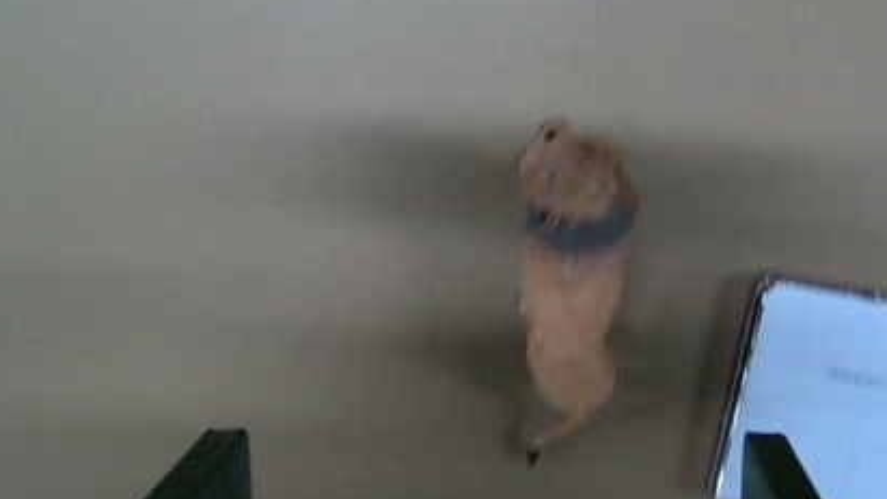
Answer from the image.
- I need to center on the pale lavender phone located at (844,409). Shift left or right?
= right
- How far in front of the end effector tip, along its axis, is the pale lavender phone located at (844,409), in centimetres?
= 13.1
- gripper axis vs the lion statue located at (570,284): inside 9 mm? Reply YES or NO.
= NO
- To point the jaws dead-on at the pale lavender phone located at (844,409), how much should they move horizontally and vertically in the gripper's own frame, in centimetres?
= 11.6 right; 4.8 down
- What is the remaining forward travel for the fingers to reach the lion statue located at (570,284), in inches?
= 2.9
